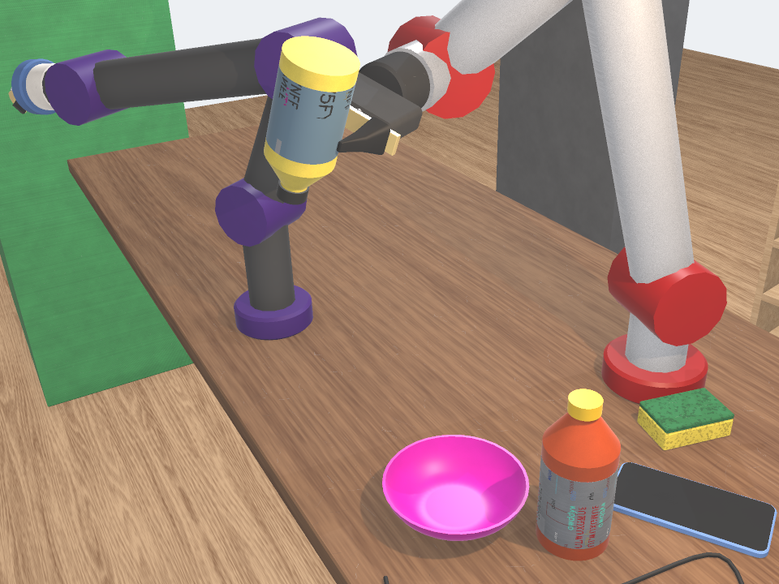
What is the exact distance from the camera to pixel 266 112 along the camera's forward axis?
97.8cm

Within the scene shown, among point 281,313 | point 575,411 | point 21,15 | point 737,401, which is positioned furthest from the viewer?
point 21,15

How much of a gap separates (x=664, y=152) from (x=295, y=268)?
26.03 inches

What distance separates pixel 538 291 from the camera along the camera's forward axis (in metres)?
1.222

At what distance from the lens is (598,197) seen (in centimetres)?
204.0

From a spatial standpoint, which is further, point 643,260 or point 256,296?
point 256,296

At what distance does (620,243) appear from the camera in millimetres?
2065

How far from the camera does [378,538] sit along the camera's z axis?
79.3 cm

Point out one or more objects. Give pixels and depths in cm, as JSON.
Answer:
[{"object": "sponge", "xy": [685, 418], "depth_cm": 89.4}, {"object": "bottle", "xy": [578, 480], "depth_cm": 71.6}]

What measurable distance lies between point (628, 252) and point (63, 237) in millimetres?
1660

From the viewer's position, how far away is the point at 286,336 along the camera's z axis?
1121mm

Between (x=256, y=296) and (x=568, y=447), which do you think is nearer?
(x=568, y=447)

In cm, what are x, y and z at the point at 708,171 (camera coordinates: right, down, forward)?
(148.1, -55.9, 379.3)

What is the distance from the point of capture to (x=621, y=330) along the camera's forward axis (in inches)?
43.98

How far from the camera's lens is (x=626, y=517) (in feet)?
2.651

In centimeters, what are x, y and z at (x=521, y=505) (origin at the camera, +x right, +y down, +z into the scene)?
(12.5, 20.3, 77.4)

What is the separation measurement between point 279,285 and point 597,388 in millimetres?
438

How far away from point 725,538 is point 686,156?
3518 millimetres
